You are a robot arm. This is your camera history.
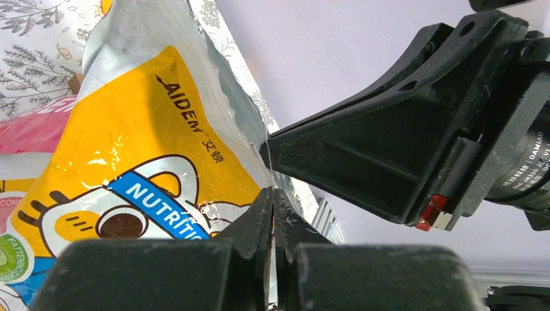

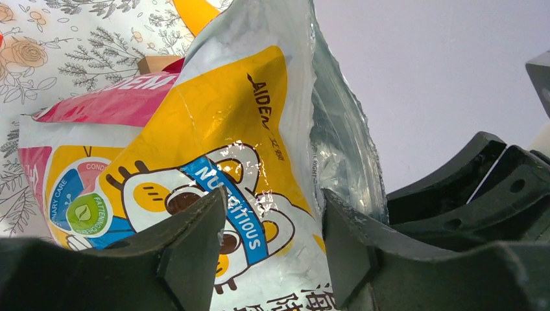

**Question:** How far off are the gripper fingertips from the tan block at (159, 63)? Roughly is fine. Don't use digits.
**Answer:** Two hundred eighty-four millimetres

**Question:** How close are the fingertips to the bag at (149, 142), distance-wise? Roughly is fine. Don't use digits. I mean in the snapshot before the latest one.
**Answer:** Seventy millimetres

